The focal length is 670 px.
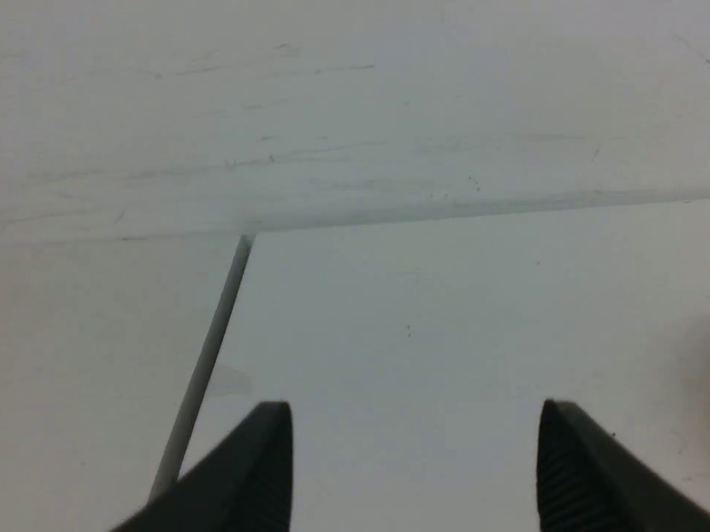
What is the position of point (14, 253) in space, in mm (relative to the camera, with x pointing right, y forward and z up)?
(-513, 1044, 18)

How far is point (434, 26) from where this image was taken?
71.4cm

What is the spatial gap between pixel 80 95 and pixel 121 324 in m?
0.291

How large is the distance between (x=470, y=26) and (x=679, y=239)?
359mm

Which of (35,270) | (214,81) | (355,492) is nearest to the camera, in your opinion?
(355,492)

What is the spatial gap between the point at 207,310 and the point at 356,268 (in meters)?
0.197

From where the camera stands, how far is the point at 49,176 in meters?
0.962

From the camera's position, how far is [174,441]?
72.7 centimetres

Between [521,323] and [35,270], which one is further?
[35,270]

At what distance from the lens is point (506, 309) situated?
30.15 inches

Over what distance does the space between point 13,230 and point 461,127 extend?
2.314ft

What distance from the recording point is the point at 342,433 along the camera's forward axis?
688 millimetres

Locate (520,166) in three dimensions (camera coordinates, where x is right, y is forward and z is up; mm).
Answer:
(205, 821, 124)

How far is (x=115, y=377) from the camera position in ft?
2.657

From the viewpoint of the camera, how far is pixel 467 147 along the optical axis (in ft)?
2.672

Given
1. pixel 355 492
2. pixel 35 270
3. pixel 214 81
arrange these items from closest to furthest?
pixel 355 492
pixel 214 81
pixel 35 270

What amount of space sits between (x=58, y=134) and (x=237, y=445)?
2.998ft

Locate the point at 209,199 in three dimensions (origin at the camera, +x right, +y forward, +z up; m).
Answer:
(-0.202, 0.944, 0.092)

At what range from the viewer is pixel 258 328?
0.822 m

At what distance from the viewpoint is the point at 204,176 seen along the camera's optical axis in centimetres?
91.5

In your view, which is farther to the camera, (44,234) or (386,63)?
(44,234)

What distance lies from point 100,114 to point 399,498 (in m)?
0.602
